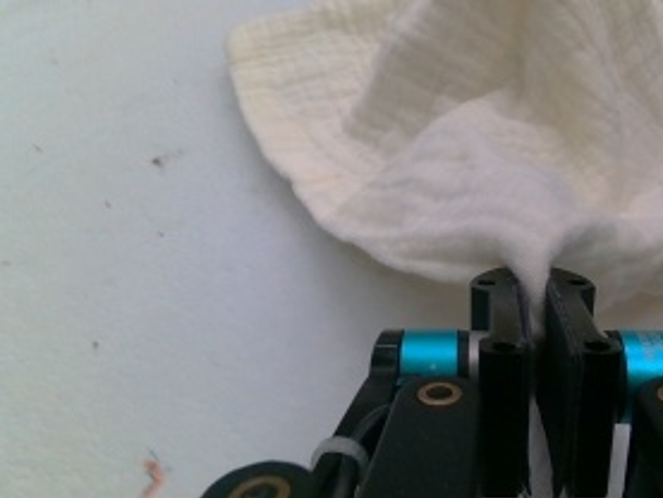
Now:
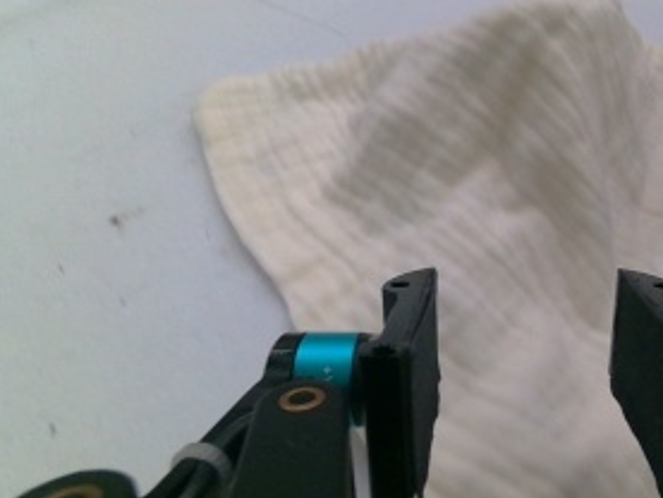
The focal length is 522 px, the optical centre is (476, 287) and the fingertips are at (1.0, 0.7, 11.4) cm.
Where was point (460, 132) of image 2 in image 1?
[474, 55]
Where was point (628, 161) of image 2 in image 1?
[650, 75]
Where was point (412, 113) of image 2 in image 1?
[423, 39]
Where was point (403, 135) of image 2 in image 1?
[416, 62]
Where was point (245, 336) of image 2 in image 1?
[274, 267]
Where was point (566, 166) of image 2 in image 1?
[567, 80]
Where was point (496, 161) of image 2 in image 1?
[512, 82]
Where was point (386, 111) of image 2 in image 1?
[397, 39]
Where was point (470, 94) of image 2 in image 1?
[479, 15]
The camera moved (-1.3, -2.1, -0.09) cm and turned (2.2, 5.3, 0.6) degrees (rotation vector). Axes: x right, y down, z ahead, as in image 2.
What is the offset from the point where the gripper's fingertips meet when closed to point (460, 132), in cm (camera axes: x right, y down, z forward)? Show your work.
Match in image 1: (474, 55)
Lens distortion: small
Without the rotation = (474, 55) rotated by (-2.2, -5.3, -0.6) degrees = (424, 78)
Shift in y = 78 - 132 = -54 px
Pixels from centre = 78 - 287 = -209 px
Depth = (focal length * move down - pixels from centre * move ahead) / shift = (522 * (-2.1) - (-209) * (-0.09)) / (-54) = (-1096.2 - 18.81) / (-54) = -1115.01 / (-54) = 20.6 cm
Right of the camera = (x - centre x) * depth / focal length = (460 - 476) * 20.6 / 522 = -0.6 cm
Down from the camera = (y - centre y) * depth / focal length = (132 - 287) * 20.6 / 522 = -6.1 cm
Offset = (right, down, depth) - fingertips = (-0.6, -6.1, 20.6) - (1.0, 0.7, 11.4) = (-1.6, -6.8, 9.2) cm
Between the fingers? no
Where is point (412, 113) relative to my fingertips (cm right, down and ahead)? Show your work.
Match in image 1: (423, 39)
Lens distortion: small
Without the rotation = (423, 39) rotated by (-2.2, -5.3, -0.6) degrees = (372, 61)
Shift in y = 61 - 113 = -52 px
Pixels from centre = 61 - 287 = -226 px
Depth = (focal length * move down - pixels from centre * move ahead) / shift = (522 * (-2.1) - (-226) * (-0.09)) / (-52) = (-1096.2 - 20.34) / (-52) = -1116.54 / (-52) = 21.5 cm
Right of the camera = (x - centre x) * depth / focal length = (412 - 476) * 21.5 / 522 = -2.6 cm
Down from the camera = (y - centre y) * depth / focal length = (113 - 287) * 21.5 / 522 = -7.2 cm
Offset = (right, down, depth) - fingertips = (-2.6, -7.2, 21.5) - (1.0, 0.7, 11.4) = (-3.6, -7.9, 10.1) cm
Between the fingers? no
